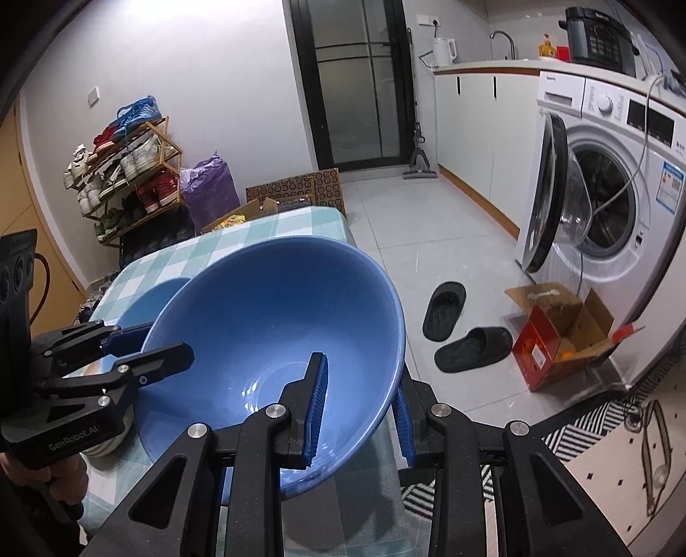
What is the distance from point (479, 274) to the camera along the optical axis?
39.84 inches

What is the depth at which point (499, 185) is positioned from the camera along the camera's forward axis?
1.144 m

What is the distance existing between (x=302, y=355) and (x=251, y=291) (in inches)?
2.46

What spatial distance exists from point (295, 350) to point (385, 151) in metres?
2.019

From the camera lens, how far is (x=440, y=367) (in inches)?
28.95

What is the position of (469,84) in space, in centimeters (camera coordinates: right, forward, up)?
(64.7, 101.9, 120.0)

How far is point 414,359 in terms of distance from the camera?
780 millimetres

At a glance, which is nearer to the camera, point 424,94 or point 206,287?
point 206,287

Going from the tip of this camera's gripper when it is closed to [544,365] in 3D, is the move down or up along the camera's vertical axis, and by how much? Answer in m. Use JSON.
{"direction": "down", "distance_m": 0.146}

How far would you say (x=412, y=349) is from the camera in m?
0.808

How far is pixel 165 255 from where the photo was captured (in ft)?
1.831

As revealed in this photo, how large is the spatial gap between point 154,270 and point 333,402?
618mm

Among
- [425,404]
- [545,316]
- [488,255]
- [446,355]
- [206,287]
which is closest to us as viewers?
[425,404]

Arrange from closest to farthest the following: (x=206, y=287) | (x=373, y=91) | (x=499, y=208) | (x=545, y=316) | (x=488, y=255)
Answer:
(x=206, y=287), (x=545, y=316), (x=488, y=255), (x=499, y=208), (x=373, y=91)

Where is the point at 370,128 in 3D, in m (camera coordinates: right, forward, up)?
(0.110, 1.672, 1.248)

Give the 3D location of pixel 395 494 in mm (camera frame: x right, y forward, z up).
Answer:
(34, 176, -169)

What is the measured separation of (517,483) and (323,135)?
2039 mm

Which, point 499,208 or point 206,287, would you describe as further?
point 499,208

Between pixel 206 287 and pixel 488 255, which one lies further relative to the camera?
pixel 488 255

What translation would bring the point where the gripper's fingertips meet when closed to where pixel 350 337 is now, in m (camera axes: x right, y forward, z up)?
(-0.005, 0.037, 0.010)

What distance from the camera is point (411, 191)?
1.673m

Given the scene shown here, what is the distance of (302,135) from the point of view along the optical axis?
1.097 m

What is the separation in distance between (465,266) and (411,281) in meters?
0.258

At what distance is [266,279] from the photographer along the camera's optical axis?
0.189 meters

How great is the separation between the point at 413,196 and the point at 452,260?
2.371 feet

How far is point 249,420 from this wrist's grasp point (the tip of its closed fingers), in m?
0.068

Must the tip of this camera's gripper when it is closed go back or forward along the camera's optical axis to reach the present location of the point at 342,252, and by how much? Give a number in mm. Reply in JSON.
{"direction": "forward", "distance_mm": 30}
